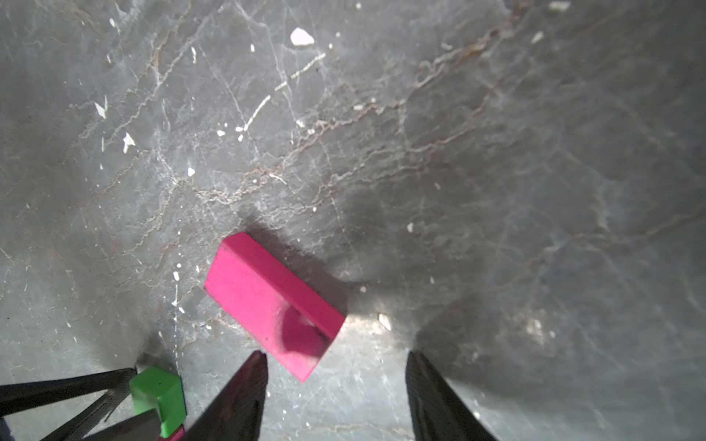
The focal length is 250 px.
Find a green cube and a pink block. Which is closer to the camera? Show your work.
Green cube: at (155, 386), depth ~ 15.6 cm
Pink block: at (273, 304), depth ~ 9.8 cm
Depths: 9.8 < 15.6
Answer: pink block
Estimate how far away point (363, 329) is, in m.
0.104
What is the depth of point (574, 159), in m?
0.069
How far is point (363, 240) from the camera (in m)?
0.096
